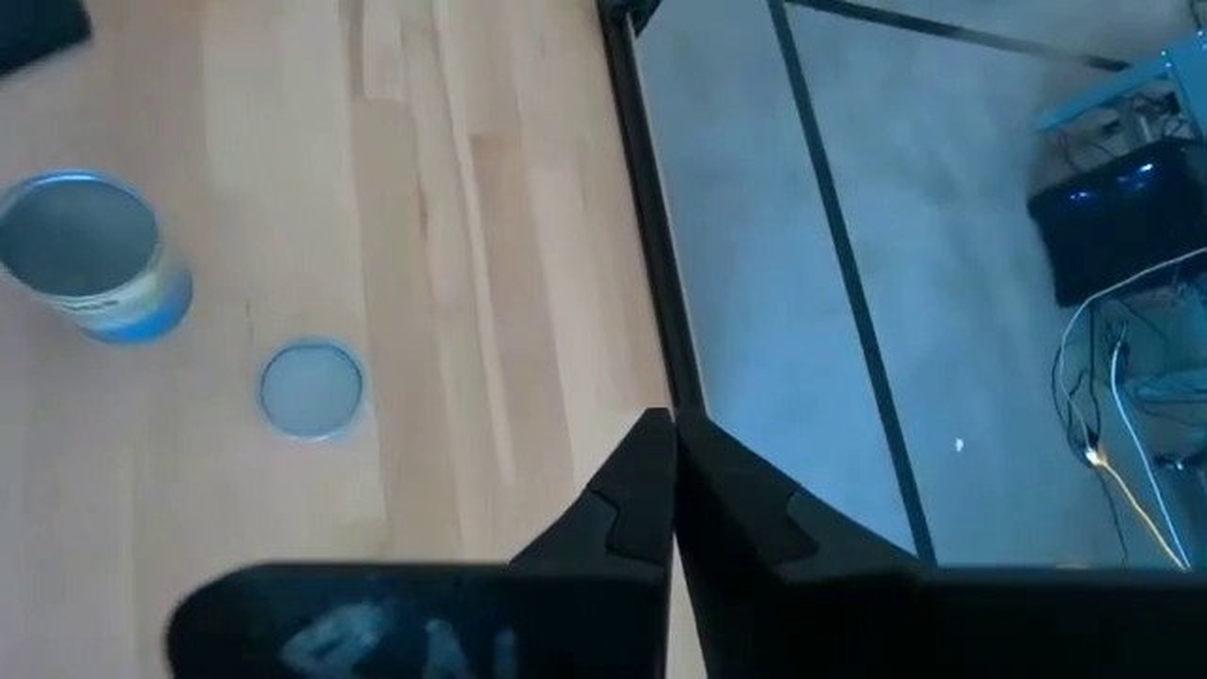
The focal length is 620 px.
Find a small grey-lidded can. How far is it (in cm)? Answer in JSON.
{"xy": [85, 255], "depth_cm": 30.1}
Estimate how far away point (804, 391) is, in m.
1.721
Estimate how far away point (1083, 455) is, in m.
2.208
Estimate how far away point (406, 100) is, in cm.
49.8
